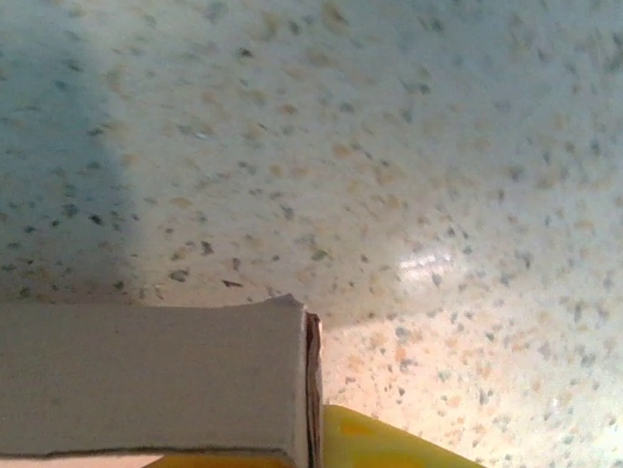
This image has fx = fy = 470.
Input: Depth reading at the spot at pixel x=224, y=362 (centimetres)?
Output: 7.6
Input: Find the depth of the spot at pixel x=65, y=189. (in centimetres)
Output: 9.7
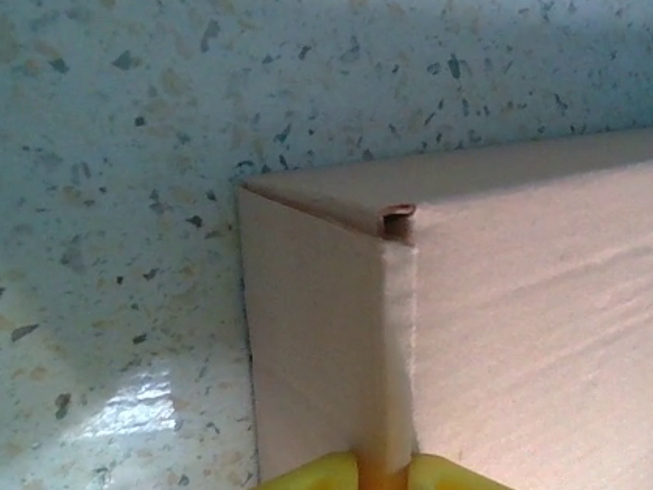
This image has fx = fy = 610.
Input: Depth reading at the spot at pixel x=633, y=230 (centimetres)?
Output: 10.8
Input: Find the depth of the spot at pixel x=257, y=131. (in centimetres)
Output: 10.5
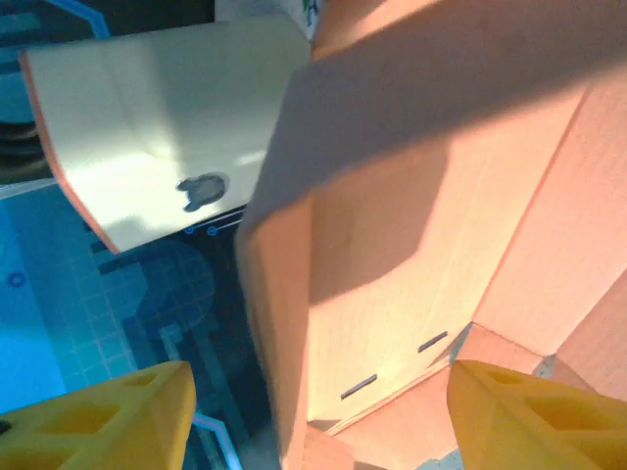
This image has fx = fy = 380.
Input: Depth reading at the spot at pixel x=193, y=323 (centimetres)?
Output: 69.3
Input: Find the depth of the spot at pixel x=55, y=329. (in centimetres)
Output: 63.8
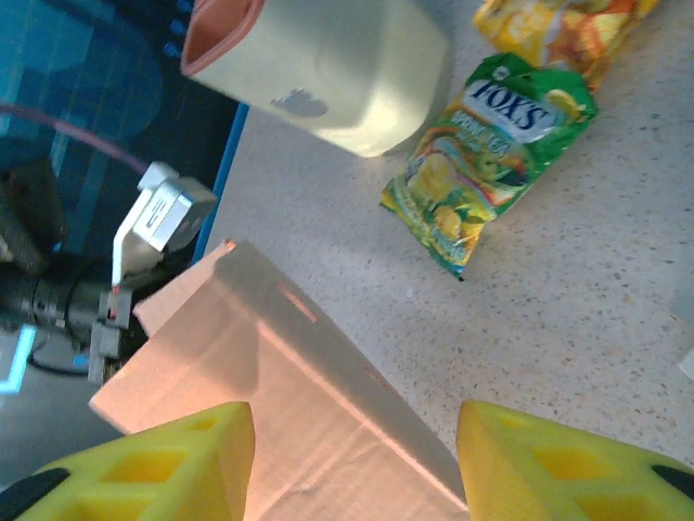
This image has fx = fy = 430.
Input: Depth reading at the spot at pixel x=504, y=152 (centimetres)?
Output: 30.5
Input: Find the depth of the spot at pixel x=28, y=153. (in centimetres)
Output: 25.4
